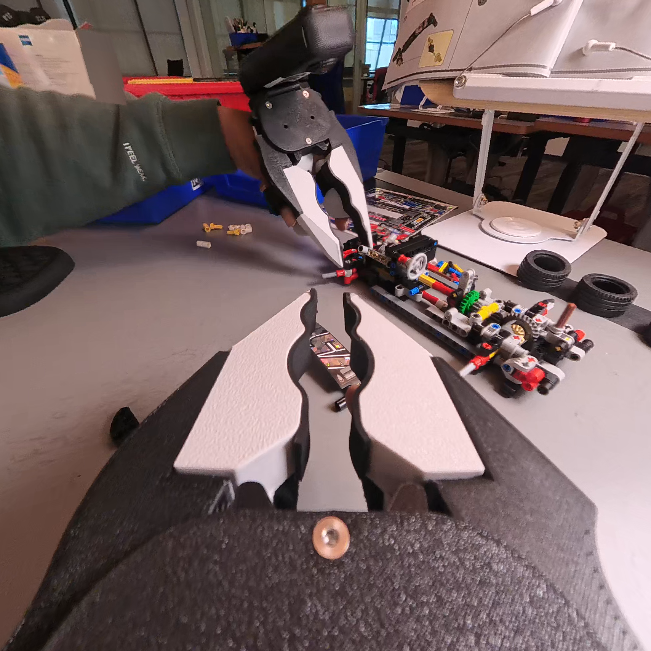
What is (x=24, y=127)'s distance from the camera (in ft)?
0.858

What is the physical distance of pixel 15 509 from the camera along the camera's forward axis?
0.540 ft

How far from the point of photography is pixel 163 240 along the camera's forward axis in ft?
1.358

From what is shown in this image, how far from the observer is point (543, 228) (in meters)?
0.410

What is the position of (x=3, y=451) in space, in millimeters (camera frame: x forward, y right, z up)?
(189, -192, -75)

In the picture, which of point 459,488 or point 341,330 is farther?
point 341,330

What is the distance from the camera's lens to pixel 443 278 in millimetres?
304

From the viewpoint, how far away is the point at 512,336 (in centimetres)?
21.2

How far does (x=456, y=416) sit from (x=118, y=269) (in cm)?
39.9

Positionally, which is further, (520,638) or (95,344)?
(95,344)

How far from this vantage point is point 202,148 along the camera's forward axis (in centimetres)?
30.6

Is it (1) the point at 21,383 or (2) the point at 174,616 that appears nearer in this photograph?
(2) the point at 174,616

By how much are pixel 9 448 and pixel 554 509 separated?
27.1 cm

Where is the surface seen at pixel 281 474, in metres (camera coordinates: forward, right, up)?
(0.072, -0.010, -0.034)

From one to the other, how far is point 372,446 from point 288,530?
26 mm

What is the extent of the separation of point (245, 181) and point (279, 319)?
0.439 meters

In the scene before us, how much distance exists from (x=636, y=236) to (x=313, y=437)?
78.62 inches

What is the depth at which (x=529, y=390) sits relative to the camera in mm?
198

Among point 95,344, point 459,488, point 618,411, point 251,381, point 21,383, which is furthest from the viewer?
point 95,344

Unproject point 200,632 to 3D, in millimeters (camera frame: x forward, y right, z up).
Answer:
(41, -16, -40)

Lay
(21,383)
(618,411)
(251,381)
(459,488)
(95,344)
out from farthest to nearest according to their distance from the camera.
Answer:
1. (95,344)
2. (21,383)
3. (618,411)
4. (251,381)
5. (459,488)

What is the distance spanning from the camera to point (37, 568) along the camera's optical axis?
0.145m

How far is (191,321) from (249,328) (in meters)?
0.057
